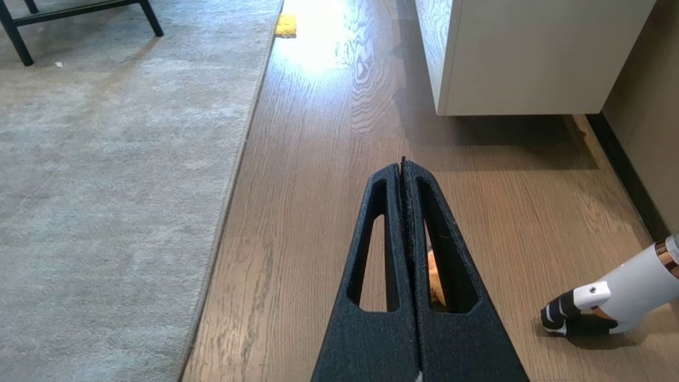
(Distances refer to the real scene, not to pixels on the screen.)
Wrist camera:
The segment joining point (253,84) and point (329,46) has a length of 0.303 m.
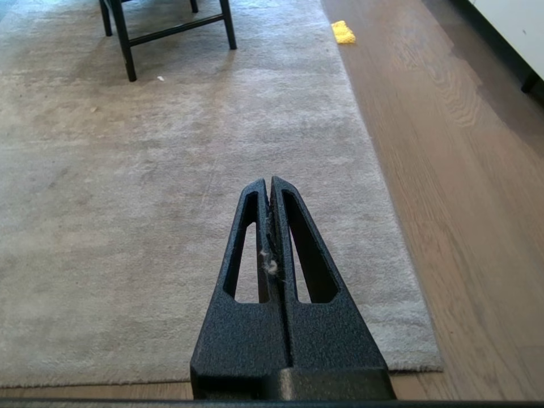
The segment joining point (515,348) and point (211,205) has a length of 0.691 m.
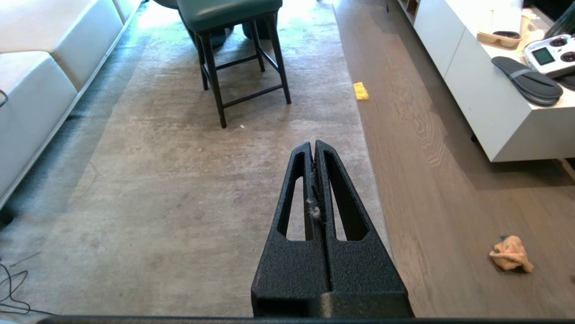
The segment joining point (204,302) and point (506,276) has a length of 1.096 m.
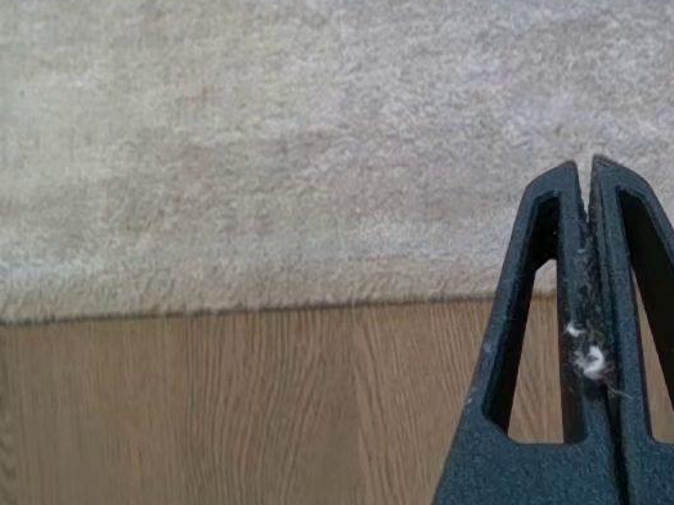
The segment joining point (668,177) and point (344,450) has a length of 0.296 m.
